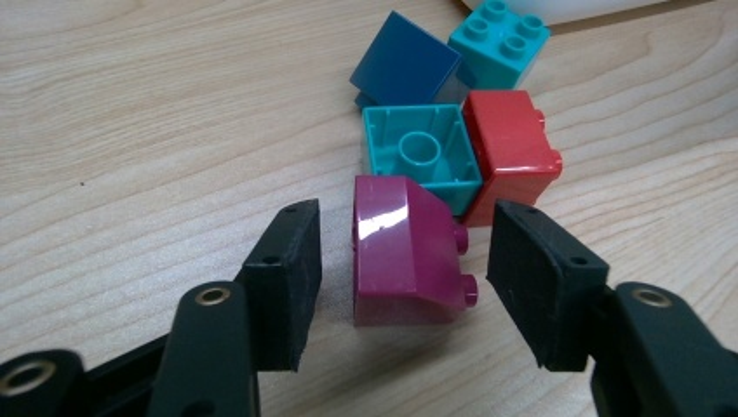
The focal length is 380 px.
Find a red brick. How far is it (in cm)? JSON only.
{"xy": [509, 152], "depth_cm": 10.5}
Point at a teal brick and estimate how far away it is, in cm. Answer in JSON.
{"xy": [423, 157], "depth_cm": 12.2}
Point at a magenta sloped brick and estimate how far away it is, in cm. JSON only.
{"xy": [404, 252], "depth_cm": 8.7}
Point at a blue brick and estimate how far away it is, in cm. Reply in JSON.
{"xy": [404, 66], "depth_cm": 13.1}
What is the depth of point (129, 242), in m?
0.117
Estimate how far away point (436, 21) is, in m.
0.181
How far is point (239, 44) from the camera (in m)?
0.164
